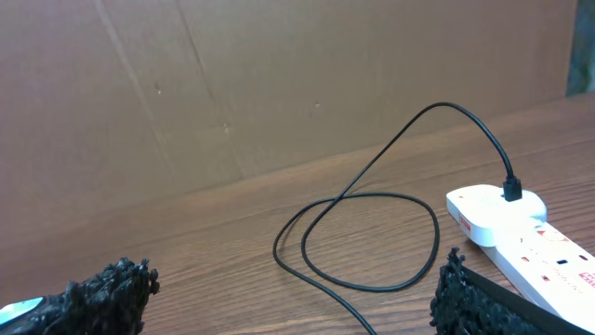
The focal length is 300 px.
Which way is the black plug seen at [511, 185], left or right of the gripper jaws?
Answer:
right
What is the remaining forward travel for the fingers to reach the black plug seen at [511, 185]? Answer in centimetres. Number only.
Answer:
21
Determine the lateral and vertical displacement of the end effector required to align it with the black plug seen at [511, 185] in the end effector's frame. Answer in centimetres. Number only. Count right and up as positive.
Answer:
[22, -8]
